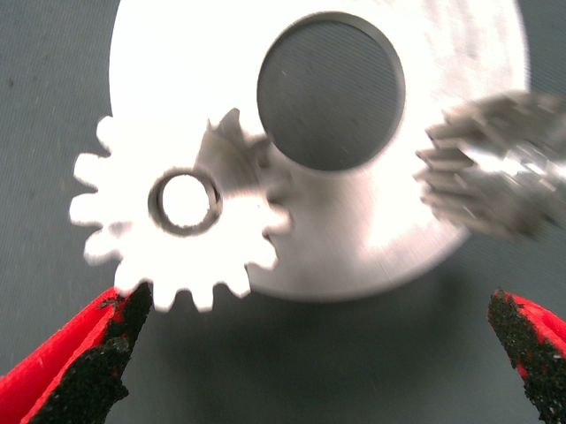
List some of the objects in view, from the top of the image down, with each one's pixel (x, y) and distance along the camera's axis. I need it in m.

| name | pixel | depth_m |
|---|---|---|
| silver metal gear | [496, 165] | 0.088 |
| round metal disc | [364, 229] | 0.124 |
| silver metal gear | [229, 248] | 0.077 |

